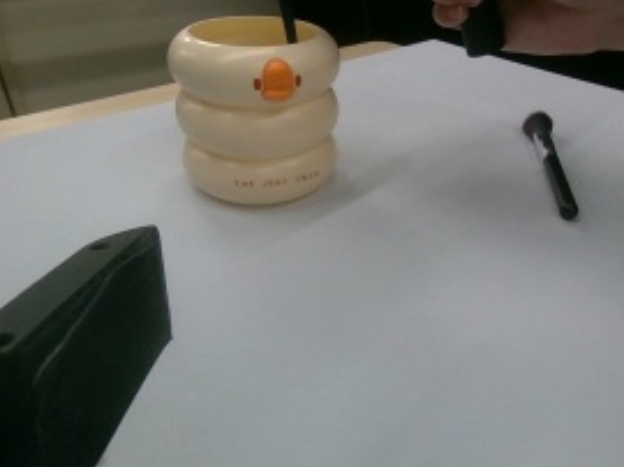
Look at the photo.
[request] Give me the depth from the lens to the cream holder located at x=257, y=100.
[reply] 272 millimeters
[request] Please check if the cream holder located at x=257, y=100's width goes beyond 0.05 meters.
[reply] yep
